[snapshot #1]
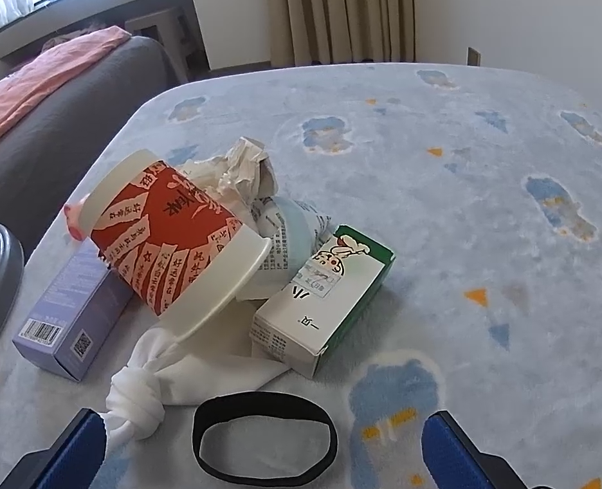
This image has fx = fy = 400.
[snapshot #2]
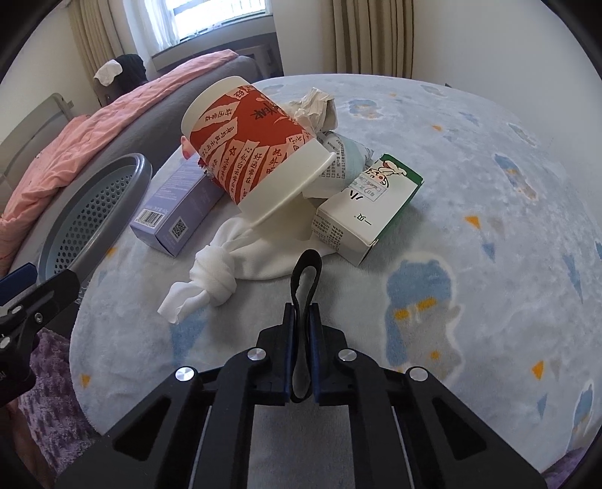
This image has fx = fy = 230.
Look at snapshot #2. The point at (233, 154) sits 4in from the camera.
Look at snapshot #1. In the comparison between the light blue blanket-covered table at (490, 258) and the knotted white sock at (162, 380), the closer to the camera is the knotted white sock.
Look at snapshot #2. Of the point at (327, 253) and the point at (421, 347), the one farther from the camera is the point at (327, 253).
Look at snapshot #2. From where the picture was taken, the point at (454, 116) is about 11in away.
